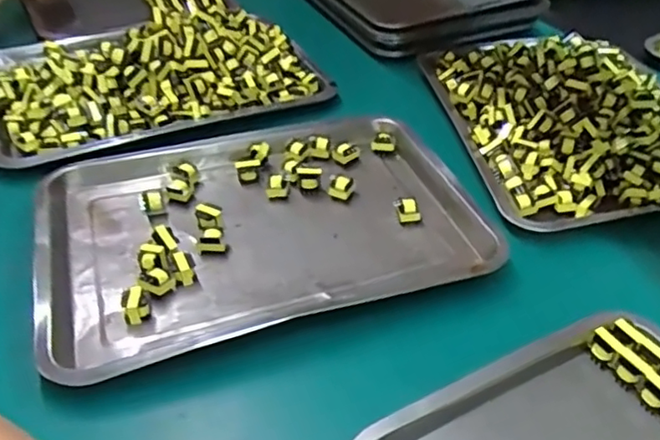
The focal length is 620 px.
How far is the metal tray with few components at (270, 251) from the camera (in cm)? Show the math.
Edge pixels: (33, 353), (493, 223)
Physical size ≈ 44.6 cm
Size in the image = sqrt((493 - 33)^2 + (353 - 223)^2) = 478 px
Distance from the camera = focal length * physical size / size in the image = 620 * 44.6 / 478 = 57.8 cm
